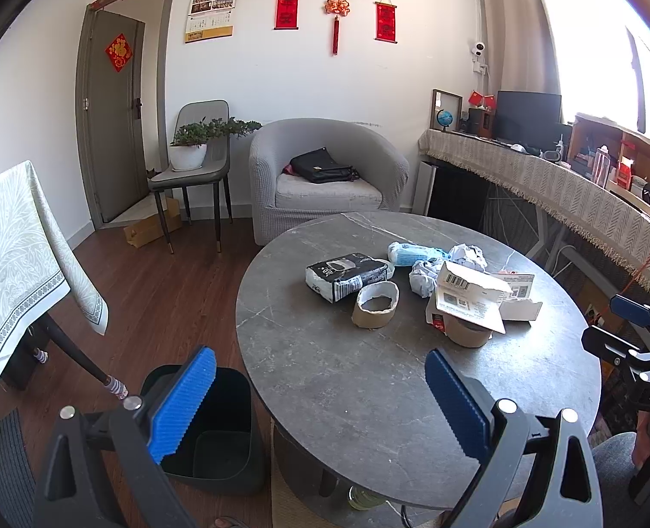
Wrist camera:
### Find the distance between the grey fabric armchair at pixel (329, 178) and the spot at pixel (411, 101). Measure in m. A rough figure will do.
Somewhere around 0.9 m.

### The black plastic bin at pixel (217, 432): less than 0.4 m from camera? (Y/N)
N

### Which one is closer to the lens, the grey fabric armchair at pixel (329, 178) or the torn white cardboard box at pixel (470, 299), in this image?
The torn white cardboard box, I think.

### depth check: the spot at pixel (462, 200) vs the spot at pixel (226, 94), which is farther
I'd go with the spot at pixel (462, 200).

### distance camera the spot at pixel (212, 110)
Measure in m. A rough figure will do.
Somewhere near 1.3 m.

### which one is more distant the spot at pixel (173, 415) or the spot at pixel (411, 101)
The farther one is the spot at pixel (411, 101).

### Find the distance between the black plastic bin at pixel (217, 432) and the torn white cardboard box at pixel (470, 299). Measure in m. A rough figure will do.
roughly 0.7 m

